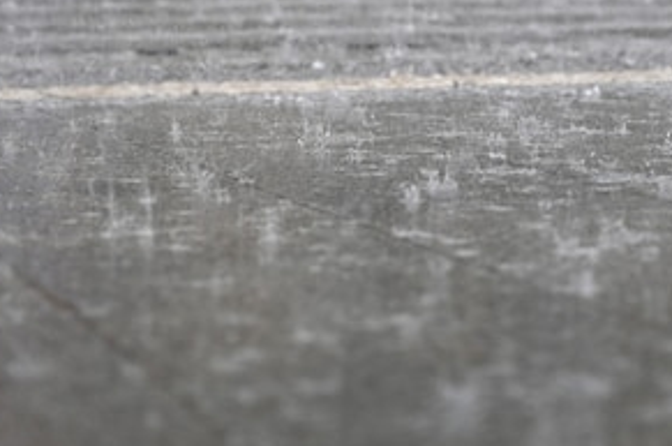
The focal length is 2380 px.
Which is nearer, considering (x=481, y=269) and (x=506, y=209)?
(x=481, y=269)

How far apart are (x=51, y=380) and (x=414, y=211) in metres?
0.95

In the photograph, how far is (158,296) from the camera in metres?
2.25

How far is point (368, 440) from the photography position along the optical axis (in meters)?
1.67

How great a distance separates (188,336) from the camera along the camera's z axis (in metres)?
2.05

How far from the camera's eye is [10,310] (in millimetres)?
2198

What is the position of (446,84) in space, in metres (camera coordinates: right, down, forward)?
(0.21, -0.26, 4.52)

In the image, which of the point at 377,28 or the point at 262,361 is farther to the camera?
the point at 377,28

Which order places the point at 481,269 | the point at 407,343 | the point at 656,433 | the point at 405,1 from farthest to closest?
the point at 405,1 → the point at 481,269 → the point at 407,343 → the point at 656,433

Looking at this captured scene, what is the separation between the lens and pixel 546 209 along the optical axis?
2.79 meters

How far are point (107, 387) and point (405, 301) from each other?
0.42 m

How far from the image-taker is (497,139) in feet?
11.6

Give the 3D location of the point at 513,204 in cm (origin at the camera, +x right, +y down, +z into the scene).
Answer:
(21, -2, 283)

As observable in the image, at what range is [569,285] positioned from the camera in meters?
2.25

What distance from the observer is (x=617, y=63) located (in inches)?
194

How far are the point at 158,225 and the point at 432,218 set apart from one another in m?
0.31

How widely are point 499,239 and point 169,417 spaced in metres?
0.87

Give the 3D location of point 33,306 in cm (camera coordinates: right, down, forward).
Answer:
(-28, 8, 222)

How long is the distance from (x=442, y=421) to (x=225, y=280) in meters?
0.65

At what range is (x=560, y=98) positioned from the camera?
4.20 metres

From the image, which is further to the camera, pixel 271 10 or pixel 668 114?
pixel 271 10

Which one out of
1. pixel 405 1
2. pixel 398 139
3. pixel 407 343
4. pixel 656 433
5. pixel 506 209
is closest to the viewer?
pixel 656 433

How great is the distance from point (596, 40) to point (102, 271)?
3.30 metres
